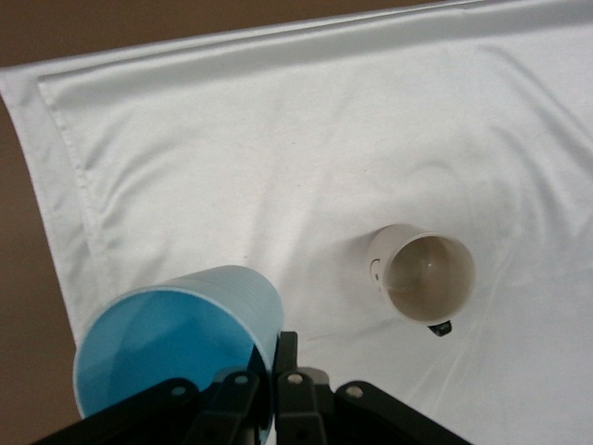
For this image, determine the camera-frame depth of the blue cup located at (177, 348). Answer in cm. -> That's 19.3 cm.
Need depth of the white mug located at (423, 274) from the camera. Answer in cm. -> 43.4 cm.
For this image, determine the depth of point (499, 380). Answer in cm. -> Maybe 46.6 cm.
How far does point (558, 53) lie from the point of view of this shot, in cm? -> Approximately 40.9 cm.
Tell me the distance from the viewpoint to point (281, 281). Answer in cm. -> Close to 42.7 cm.
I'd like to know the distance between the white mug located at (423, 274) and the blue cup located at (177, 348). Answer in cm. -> I get 32.4 cm.
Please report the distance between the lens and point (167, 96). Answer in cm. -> The depth is 38.7 cm.
